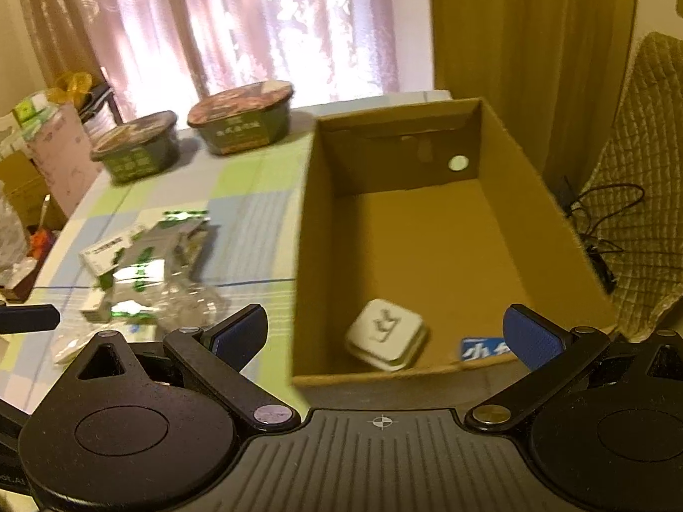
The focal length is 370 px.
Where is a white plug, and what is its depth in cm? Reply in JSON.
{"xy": [386, 334], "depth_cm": 32.7}
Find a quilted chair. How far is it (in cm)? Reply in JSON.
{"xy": [682, 182], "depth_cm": 52.9}
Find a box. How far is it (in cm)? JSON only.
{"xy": [433, 252], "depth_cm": 43.5}
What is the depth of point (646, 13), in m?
0.589
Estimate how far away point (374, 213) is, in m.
0.493
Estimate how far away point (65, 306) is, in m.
0.408
